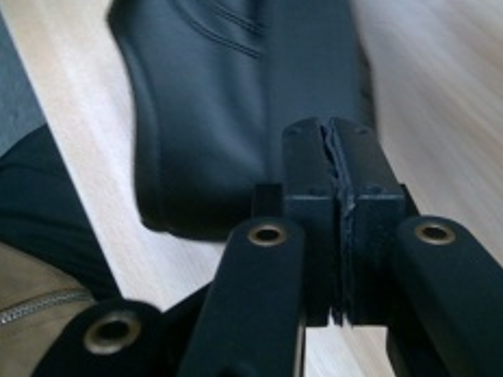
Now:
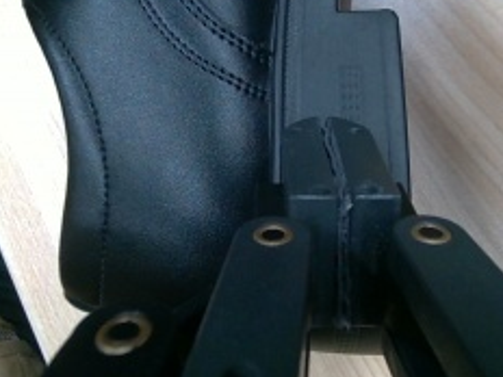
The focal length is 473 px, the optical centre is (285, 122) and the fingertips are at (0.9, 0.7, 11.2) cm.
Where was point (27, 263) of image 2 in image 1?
[108, 222]
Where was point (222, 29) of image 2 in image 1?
[234, 17]
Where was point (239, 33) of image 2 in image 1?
[244, 17]
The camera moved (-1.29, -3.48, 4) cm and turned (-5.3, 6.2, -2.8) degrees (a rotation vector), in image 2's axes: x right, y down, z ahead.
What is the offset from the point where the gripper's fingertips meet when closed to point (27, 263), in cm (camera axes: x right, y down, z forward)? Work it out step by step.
Same point in image 1: (108, 222)
Lens distortion: small
Corrected for the turn = (108, 222) rotated by (5.3, -6.2, 2.8) degrees = (46, 170)
Shift in y = 170 - 263 = -93 px
Pixels from centre = 170 - 122 = 48 px
Depth = (focal length * move down - pixels from centre * move ahead) / shift = (473 * (-3.48) - 48 * 4) / (-93) = (-1646.04 - 192) / (-93) = -1838.04 / (-93) = 19.8 cm
Right of the camera = (x - centre x) * depth / focal length = (27 - 285) * 19.8 / 473 = -10.8 cm
Down from the camera = (y - centre y) * depth / focal length = (263 - 122) * 19.8 / 473 = 5.9 cm
From the fingertips = (right, down, depth) - fingertips = (-10.8, 5.9, 19.8) - (0.9, 0.7, 11.2) = (-11.7, 5.2, 8.6) cm
Between the fingers? no
